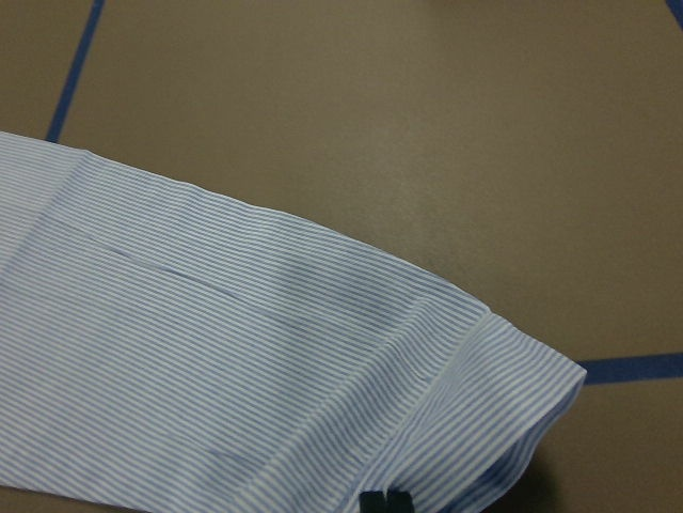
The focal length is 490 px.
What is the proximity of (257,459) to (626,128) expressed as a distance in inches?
9.65

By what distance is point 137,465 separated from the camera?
8.24 inches

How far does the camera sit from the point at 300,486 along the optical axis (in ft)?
0.618

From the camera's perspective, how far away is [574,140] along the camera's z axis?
0.261 metres

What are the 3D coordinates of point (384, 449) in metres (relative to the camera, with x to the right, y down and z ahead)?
(0.015, 0.071, 0.181)

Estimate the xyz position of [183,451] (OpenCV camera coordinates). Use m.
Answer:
(-0.068, 0.083, 0.209)

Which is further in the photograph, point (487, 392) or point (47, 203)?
point (47, 203)

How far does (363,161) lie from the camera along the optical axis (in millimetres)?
273

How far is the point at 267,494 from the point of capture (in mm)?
186

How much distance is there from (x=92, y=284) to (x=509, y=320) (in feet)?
0.684

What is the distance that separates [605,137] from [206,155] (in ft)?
0.724

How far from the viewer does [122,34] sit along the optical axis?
36.1cm

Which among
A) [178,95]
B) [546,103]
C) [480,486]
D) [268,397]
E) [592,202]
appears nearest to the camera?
[480,486]

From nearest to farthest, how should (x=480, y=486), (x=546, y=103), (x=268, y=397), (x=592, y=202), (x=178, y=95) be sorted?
(x=480, y=486)
(x=268, y=397)
(x=592, y=202)
(x=546, y=103)
(x=178, y=95)

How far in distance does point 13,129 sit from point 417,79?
267 millimetres

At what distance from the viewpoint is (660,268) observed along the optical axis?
8.67 inches

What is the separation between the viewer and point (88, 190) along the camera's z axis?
29.1cm

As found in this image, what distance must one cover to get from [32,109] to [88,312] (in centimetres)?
17.3

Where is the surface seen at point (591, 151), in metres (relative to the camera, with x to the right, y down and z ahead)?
(0.129, -0.054, 0.256)

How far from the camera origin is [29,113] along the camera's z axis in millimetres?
332

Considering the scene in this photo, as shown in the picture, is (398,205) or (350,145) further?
(350,145)

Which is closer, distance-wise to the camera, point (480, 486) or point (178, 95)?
point (480, 486)

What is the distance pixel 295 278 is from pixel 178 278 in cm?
6.1
